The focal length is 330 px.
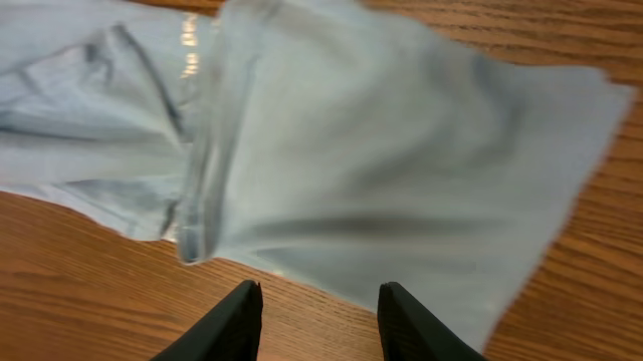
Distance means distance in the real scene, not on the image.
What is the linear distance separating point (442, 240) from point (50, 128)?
0.30 metres

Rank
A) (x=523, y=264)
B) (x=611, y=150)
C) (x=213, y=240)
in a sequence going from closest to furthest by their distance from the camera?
1. (x=611, y=150)
2. (x=523, y=264)
3. (x=213, y=240)

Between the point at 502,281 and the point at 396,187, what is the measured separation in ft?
0.30

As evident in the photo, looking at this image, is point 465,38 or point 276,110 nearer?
point 465,38

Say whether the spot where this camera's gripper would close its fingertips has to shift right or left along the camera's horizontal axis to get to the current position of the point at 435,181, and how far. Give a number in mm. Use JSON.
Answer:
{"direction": "right", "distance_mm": 73}

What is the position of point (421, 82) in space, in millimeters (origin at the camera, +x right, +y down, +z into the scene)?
(61, -57, 193)

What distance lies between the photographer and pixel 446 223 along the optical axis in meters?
0.21

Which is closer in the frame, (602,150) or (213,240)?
(602,150)

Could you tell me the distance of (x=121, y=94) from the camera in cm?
23.4

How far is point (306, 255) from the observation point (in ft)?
0.76

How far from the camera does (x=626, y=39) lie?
16.9 cm

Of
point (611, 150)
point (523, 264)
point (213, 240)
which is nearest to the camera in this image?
point (611, 150)

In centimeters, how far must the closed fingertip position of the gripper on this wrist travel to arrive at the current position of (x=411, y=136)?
13.5

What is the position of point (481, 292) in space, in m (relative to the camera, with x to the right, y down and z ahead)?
(0.107, 0.075, 0.213)

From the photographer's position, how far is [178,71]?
8.73 inches

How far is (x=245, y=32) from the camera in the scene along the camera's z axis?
0.679 ft

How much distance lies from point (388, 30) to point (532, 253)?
16.3 cm

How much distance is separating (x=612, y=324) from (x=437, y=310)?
0.339 ft

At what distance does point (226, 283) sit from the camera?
0.824 feet

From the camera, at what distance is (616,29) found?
6.65 inches

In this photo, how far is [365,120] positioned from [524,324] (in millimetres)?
170

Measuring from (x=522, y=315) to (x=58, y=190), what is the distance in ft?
1.18

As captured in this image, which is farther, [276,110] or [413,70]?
[276,110]

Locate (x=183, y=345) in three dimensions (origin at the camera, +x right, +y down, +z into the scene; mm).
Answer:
(-24, 30, 58)

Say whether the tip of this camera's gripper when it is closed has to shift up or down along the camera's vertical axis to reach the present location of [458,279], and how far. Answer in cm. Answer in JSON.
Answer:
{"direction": "down", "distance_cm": 3.2}

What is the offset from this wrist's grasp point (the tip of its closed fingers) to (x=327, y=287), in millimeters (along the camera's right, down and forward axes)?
(6, 43, 140)

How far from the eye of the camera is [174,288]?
26.2 centimetres
